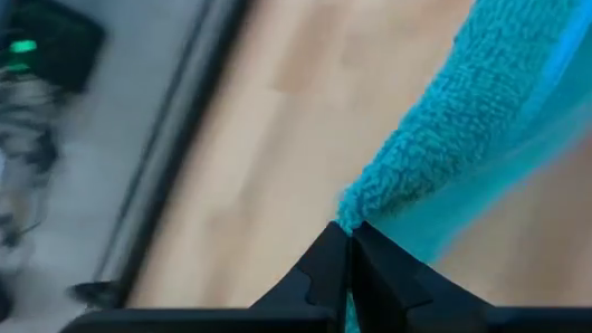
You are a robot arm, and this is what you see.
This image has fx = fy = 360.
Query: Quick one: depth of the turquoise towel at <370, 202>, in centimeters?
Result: Maybe 10.9 centimeters.
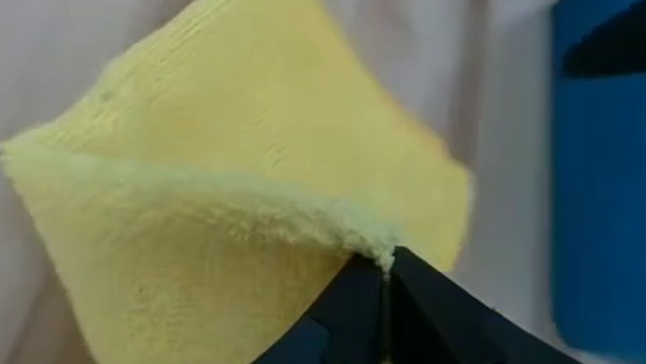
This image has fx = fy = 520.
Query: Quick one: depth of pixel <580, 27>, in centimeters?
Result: Maybe 31.8 centimeters.
